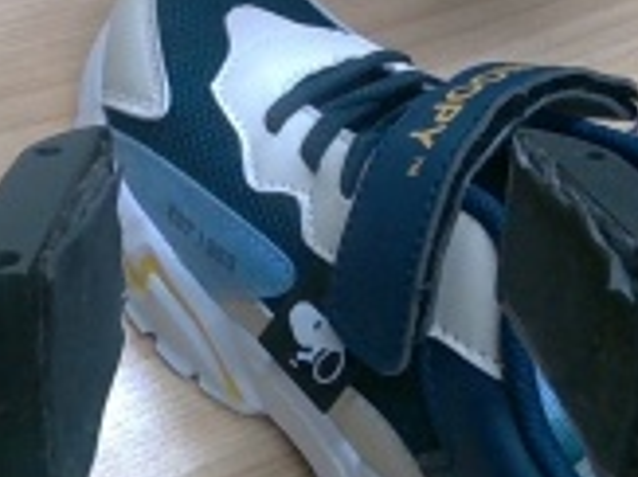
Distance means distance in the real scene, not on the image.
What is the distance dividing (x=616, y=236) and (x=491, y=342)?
8.2 cm

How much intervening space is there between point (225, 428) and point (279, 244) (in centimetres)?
5.1

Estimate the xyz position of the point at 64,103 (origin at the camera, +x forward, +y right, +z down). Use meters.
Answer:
(0.241, -0.074, -0.039)

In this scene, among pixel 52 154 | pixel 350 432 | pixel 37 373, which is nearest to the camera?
pixel 37 373

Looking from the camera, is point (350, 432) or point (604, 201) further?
point (350, 432)

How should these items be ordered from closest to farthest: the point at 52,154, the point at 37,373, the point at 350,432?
1. the point at 37,373
2. the point at 52,154
3. the point at 350,432

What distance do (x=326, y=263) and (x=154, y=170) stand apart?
0.163 ft

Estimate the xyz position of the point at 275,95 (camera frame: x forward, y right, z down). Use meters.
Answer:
(0.201, -0.011, -0.034)

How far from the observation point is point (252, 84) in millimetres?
204

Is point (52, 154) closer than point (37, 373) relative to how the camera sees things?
No

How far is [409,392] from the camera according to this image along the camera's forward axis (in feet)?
0.582

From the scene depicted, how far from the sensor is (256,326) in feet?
0.642

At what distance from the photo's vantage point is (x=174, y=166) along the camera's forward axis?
0.656ft

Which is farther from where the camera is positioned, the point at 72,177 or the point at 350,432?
the point at 350,432

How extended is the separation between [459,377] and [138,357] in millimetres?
83

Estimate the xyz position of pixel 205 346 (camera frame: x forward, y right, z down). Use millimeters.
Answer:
(204, -28, 26)

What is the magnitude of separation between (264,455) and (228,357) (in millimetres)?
27

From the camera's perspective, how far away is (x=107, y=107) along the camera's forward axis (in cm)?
21.2

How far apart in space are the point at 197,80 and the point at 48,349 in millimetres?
137

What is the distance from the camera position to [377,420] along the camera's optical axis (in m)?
0.183

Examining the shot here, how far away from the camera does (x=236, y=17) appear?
0.721 ft

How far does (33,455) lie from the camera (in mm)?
80

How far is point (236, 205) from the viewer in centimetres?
19.4
